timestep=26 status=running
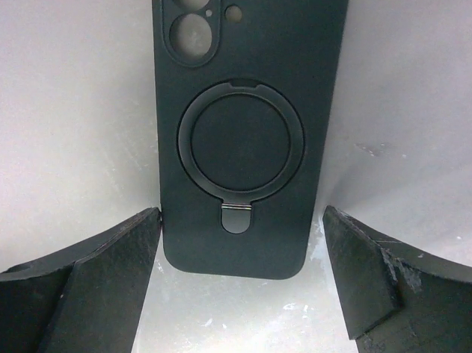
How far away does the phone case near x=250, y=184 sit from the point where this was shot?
About 0.138 m
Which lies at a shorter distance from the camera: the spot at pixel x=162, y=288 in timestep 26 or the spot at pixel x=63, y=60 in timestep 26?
The spot at pixel x=63, y=60 in timestep 26
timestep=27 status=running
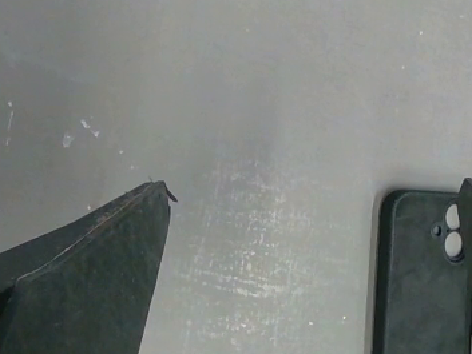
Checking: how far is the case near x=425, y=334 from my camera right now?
About 0.313 m
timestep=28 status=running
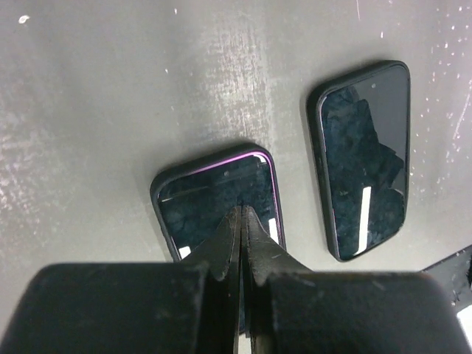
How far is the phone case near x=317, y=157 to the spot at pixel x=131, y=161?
About 0.118 m
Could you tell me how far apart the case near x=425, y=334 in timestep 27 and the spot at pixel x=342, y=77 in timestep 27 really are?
About 0.164 m
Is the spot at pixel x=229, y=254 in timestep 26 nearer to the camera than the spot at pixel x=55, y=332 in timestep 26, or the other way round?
The spot at pixel x=55, y=332 in timestep 26
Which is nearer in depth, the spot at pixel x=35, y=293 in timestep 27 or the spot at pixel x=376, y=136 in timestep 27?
The spot at pixel x=35, y=293 in timestep 27
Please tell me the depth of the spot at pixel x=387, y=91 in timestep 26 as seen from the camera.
About 0.130 m
